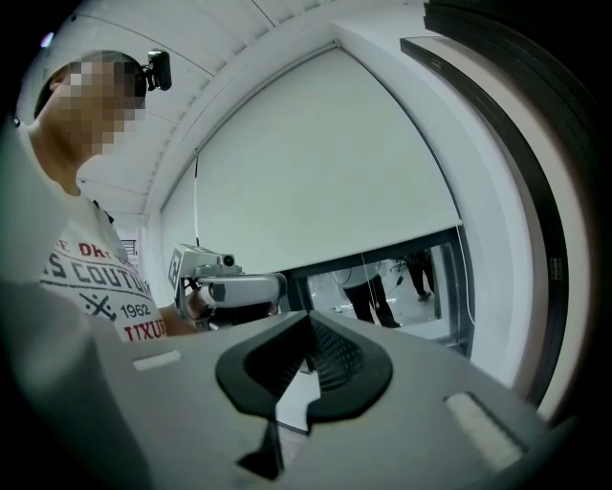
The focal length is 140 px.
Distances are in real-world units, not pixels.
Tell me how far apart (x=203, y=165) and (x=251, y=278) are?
1783 millimetres

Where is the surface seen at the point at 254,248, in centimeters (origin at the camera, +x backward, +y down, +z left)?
(-89.3, 4.1, 34.8)

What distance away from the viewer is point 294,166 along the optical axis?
795mm

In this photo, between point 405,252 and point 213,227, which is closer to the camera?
point 405,252

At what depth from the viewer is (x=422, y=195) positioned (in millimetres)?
541

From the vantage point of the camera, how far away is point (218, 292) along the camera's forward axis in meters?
0.132

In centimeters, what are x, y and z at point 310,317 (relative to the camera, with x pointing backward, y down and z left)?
(-9.5, 5.3, -0.1)

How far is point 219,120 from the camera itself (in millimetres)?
1029

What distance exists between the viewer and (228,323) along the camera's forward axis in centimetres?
16.2

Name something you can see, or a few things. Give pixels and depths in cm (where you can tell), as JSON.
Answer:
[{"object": "glass", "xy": [368, 292]}, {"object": "blind", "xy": [316, 182], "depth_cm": 74.3}]

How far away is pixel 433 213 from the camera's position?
517 mm

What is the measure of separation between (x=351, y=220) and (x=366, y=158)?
0.331m

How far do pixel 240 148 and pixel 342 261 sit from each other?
116.2cm

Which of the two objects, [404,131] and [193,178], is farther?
[193,178]

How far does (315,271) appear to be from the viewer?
2.468 ft

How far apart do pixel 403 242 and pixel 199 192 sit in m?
1.749

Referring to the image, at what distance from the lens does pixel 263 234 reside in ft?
2.844

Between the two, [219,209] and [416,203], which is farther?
[219,209]
